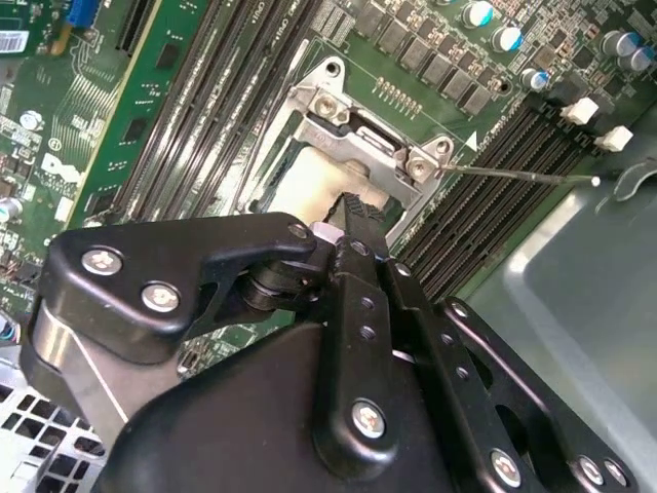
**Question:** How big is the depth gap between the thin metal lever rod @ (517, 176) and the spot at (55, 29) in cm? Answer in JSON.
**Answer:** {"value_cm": 3.9}

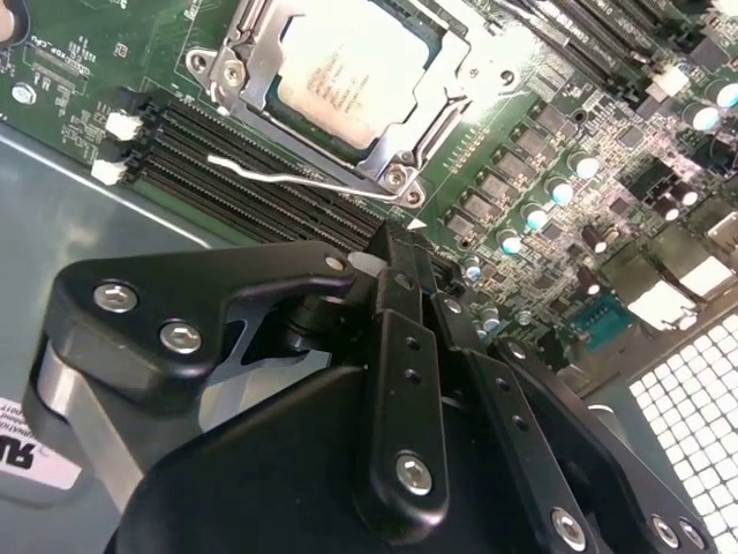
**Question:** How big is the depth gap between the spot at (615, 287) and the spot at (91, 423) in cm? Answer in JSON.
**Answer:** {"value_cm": 12.5}

